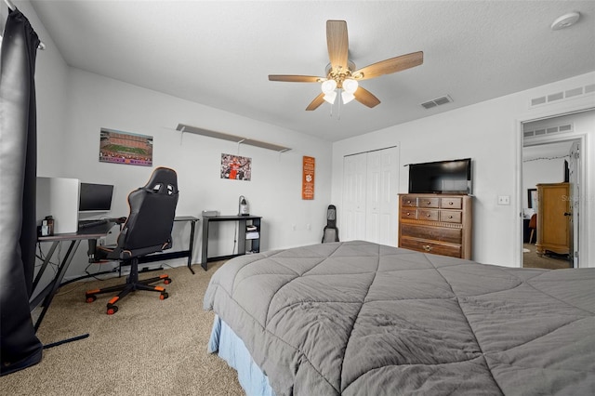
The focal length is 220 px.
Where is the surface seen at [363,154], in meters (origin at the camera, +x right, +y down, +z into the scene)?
(1.47, -0.96, 4.76)

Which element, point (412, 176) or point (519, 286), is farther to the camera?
point (412, 176)

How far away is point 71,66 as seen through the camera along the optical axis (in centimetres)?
263

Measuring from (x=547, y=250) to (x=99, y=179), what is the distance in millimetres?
8006

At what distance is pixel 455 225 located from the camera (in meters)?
3.02

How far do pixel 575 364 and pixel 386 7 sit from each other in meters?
2.23

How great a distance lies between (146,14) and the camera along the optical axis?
5.97ft

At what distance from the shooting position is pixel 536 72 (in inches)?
95.1

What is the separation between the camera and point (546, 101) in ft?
8.73

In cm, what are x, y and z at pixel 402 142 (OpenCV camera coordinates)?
(199, -105, 409)

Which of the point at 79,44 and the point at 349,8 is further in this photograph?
the point at 79,44

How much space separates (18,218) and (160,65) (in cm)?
205

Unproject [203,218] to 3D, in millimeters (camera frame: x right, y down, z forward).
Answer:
(-1474, 327, 3361)

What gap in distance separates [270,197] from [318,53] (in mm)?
2721

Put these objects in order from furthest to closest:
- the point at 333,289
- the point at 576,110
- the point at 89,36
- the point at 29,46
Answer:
the point at 576,110, the point at 89,36, the point at 29,46, the point at 333,289

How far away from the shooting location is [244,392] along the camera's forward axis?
120 centimetres

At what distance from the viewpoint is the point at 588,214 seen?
2.79 meters

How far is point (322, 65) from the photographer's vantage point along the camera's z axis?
240 centimetres

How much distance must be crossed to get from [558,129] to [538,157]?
2.76 meters

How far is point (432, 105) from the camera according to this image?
3309 millimetres

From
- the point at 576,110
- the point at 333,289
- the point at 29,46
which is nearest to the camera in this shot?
the point at 333,289

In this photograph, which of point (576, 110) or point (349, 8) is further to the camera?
point (576, 110)

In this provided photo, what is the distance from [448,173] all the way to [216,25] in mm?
3619
